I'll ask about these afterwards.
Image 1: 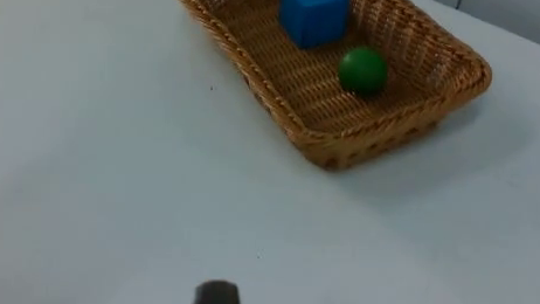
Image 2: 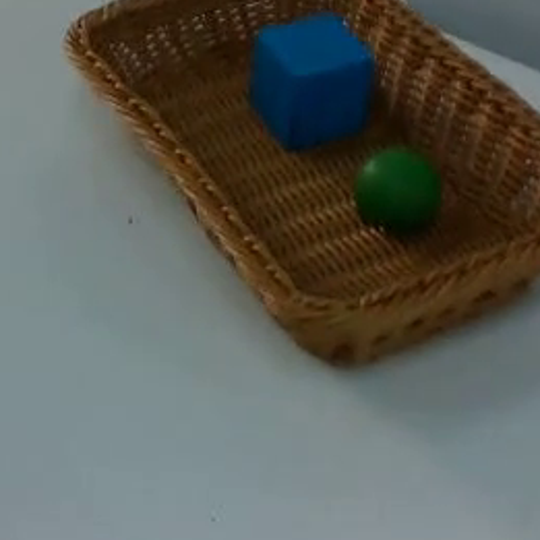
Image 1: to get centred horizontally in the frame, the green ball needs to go left.
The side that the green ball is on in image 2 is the right.
